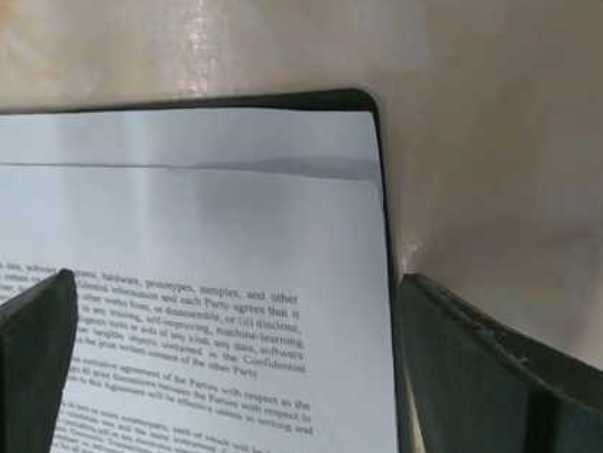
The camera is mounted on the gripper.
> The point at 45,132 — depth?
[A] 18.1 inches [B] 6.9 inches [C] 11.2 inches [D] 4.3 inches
B
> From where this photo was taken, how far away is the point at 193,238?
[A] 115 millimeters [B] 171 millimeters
B
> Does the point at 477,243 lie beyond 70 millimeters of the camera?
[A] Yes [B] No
A
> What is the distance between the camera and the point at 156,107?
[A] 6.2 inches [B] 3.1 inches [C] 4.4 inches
A
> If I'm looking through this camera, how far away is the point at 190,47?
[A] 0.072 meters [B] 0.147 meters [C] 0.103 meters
B
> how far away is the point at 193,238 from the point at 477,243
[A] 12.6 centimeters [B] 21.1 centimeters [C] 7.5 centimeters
C
